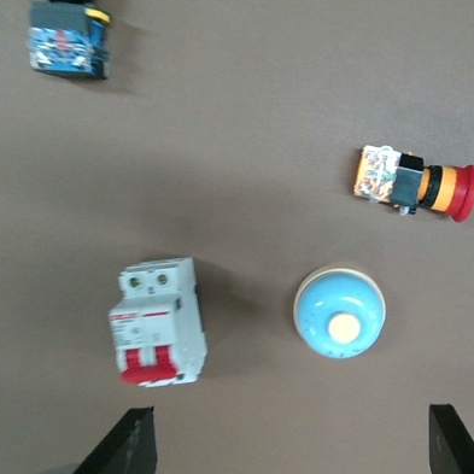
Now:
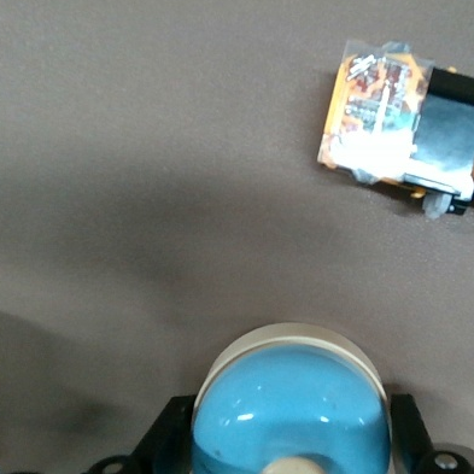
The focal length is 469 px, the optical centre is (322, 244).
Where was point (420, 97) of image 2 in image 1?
[396, 167]
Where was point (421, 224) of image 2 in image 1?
[398, 217]
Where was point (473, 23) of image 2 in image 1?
[420, 125]
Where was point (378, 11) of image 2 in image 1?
[377, 121]
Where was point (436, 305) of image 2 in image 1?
[406, 254]
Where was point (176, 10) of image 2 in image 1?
[286, 123]
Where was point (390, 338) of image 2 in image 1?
[385, 269]
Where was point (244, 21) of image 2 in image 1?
[317, 127]
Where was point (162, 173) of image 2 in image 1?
[280, 196]
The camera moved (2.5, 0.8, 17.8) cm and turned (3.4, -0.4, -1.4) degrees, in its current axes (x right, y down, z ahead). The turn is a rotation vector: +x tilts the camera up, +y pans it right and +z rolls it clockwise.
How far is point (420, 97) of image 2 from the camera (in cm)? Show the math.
In image 1: (396, 167)
Lens distortion: small
Without the rotation = (396, 167) rotated by (-3.4, 0.4, 1.4) degrees = (400, 197)
Shift in y = 197 − 97 = 100 px
Pixels from centre = 197 − 244 = -47 px
Depth = (focal length × move down − pixels from centre × move ahead) / shift = (469 × 0.8 − (-47) × 17.8) / 100 = (375.2 − (-836.6)) / 100 = 1211.8 / 100 = 12.1 cm
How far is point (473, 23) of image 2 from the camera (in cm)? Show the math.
In image 1: (420, 125)
Lens distortion: small
Without the rotation = (420, 125) rotated by (-3.4, 0.4, 1.4) degrees = (425, 156)
Shift in y = 156 − 23 = 133 px
Pixels from centre = 156 − 244 = -88 px
Depth = (focal length × move down − pixels from centre × move ahead) / shift = (469 × 0.8 − (-88) × 17.8) / 133 = (375.2 − (-1566.4)) / 133 = 1941.6 / 133 = 14.6 cm
